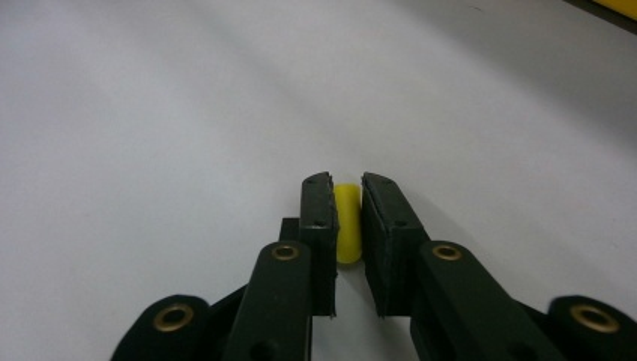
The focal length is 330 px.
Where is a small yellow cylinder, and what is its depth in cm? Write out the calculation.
Position in the image: (346, 191)
Edge pixels: (346, 184), (348, 262)
Span in pixels = √((348 − 346)² + (262 − 184)²) = 78 px
True span ≈ 2.2 cm
Distance from the camera = focal length × true span / span in pixels = 330 × 2.2 / 78 = 9.3 cm
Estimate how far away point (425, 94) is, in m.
0.14
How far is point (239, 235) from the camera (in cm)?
11.2
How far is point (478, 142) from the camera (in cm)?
12.4
